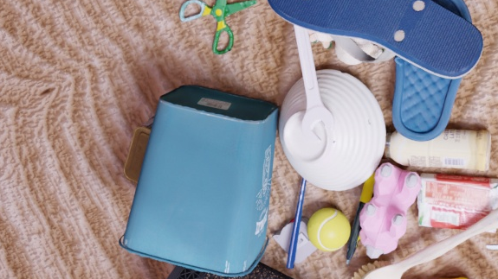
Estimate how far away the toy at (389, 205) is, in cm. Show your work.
Edge pixels: (403, 169), (371, 258)
True size across the line of sight: about 13.6 cm
Size in the image = sqrt((403 - 371)^2 + (258 - 169)^2) = 95 px
Focal length: about 790 px
Distance = focal length * true size / size in the image = 790 * 13.6 / 95 = 113.1 cm
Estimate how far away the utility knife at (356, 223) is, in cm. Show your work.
Edge pixels: (373, 173), (346, 264)
True size across the line of sight: about 14.3 cm
Size in the image = sqrt((373 - 346)^2 + (264 - 173)^2) = 95 px
Distance = focal length * true size / size in the image = 790 * 14.3 / 95 = 118.9 cm
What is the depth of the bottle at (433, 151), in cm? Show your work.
Edge pixels: (386, 145), (490, 151)
True size across the line of sight: about 14.7 cm
Size in the image = sqrt((490 - 386)^2 + (151 - 145)^2) = 104 px
Distance = focal length * true size / size in the image = 790 * 14.7 / 104 = 111.7 cm
